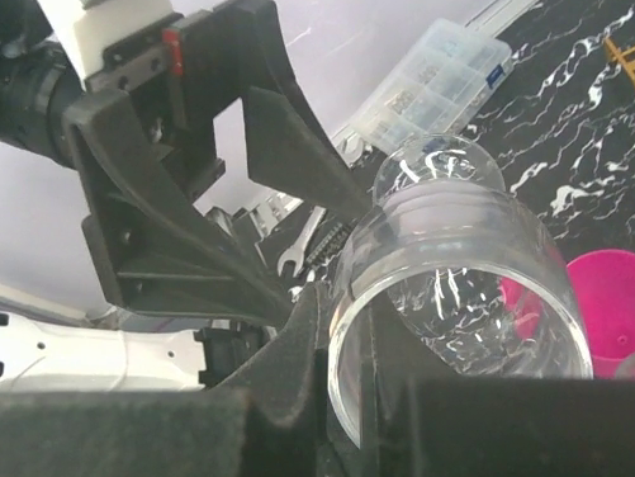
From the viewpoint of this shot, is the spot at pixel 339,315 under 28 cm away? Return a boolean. True
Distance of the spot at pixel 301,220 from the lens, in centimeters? 79.5 cm
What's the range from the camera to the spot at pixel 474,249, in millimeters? 129 mm
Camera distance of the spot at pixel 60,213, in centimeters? 77.9 cm
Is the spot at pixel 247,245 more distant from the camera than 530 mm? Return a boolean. True
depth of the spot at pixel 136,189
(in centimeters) 19.9 cm
